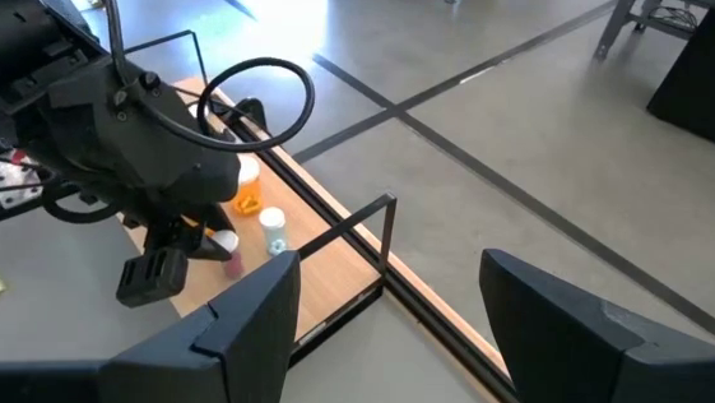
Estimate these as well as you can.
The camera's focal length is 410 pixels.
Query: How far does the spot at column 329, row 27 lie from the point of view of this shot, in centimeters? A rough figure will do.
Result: 281 cm
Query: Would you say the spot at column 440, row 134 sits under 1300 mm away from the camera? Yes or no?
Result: no
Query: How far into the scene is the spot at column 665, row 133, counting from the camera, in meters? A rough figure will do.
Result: 2.09 m
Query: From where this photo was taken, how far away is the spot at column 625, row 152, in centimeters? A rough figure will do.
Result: 199 cm
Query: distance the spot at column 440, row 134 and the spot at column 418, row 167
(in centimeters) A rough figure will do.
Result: 27 cm
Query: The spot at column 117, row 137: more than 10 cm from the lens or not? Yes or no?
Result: yes
